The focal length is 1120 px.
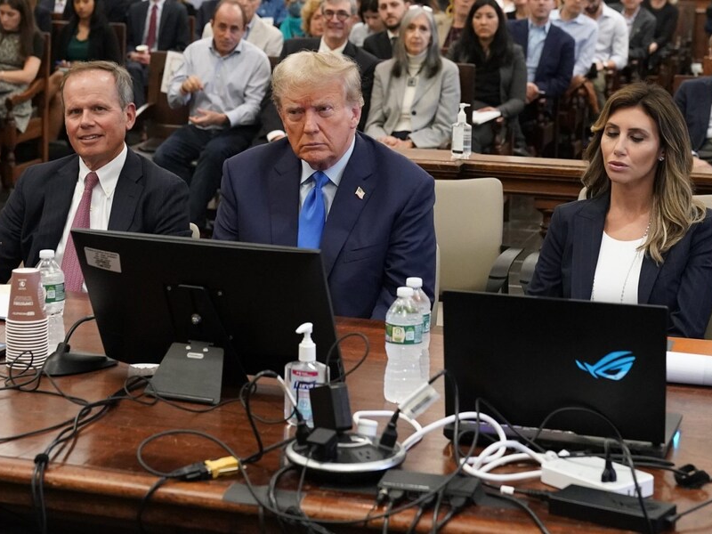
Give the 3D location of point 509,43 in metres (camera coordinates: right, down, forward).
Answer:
(0.99, -1.45, 7.28)

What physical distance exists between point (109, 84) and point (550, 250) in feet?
4.54

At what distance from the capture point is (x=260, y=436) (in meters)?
2.04

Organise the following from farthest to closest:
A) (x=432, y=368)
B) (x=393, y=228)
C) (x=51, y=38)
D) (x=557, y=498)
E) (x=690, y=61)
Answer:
(x=690, y=61) → (x=51, y=38) → (x=393, y=228) → (x=432, y=368) → (x=557, y=498)

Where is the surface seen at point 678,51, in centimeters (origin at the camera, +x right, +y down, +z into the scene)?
(307, -205, 1069)

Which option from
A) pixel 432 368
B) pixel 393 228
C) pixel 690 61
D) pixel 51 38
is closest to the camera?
pixel 432 368

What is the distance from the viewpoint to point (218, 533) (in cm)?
189

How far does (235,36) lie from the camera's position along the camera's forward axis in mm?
6821

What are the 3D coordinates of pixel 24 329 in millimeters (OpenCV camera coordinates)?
(-727, 138, 2469)

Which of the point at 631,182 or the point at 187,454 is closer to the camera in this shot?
the point at 187,454

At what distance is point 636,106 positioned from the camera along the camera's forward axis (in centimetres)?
320

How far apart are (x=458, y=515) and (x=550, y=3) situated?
696 centimetres

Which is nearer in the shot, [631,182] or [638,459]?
[638,459]

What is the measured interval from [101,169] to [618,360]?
6.31ft

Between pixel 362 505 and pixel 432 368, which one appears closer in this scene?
pixel 362 505

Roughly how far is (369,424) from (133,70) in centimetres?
787

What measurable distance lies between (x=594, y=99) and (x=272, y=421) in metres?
7.01

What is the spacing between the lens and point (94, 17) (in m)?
9.08

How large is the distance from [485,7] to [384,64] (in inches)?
33.7

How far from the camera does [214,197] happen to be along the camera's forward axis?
7.20 metres

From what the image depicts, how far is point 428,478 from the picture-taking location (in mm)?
1814

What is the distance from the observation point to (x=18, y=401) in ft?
7.30

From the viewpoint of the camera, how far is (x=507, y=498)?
1.78 meters
